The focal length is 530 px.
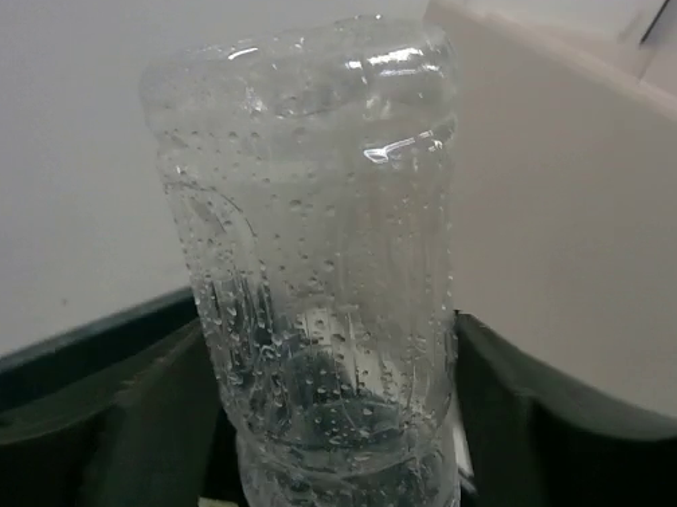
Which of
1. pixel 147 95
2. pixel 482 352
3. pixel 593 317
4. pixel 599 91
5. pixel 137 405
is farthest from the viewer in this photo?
pixel 593 317

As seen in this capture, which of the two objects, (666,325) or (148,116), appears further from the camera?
(666,325)

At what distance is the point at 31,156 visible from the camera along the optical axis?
0.492 meters

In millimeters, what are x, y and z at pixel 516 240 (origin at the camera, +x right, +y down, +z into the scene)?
(265, -19, 772)

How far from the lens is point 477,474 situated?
0.348 feet

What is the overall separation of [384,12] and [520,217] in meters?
0.345

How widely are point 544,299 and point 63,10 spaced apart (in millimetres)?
677

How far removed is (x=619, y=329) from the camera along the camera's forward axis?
2.299ft

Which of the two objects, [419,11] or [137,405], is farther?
[419,11]

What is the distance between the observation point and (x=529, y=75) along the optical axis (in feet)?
2.313

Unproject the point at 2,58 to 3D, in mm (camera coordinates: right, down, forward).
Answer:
(-268, -156, 429)

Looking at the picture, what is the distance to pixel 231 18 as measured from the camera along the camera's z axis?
1.813 feet

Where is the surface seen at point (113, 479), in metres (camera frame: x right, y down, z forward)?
(-0.032, 0.033, 0.077)

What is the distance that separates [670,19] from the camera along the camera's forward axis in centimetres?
95.4

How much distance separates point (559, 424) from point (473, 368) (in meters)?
0.039

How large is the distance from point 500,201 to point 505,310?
0.171 meters

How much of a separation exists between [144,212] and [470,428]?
1.901 feet

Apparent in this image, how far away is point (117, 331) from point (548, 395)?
33.5 cm

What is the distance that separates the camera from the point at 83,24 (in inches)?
17.95

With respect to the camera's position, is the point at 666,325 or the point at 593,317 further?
the point at 593,317

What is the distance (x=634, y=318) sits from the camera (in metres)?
0.685

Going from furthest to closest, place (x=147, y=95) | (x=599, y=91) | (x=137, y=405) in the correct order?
(x=599, y=91) → (x=147, y=95) → (x=137, y=405)

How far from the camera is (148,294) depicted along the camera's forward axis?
27.91 inches
